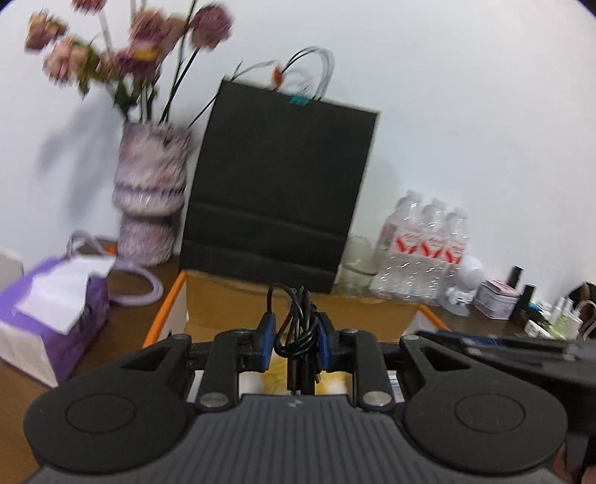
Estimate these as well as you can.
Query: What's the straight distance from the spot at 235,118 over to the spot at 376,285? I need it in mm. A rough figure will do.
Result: 412
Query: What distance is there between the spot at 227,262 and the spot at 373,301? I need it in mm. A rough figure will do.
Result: 230
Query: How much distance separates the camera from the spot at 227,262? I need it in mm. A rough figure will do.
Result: 433
